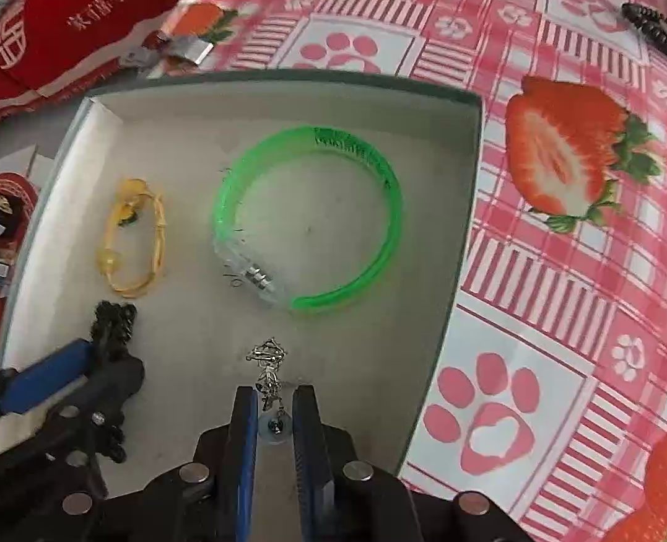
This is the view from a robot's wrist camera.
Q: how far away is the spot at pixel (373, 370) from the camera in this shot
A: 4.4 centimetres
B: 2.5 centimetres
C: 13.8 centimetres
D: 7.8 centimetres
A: C
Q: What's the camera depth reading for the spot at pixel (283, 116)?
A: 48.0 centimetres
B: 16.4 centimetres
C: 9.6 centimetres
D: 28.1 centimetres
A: B
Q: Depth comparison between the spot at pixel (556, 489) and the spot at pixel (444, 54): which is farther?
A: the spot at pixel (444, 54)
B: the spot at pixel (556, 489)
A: A
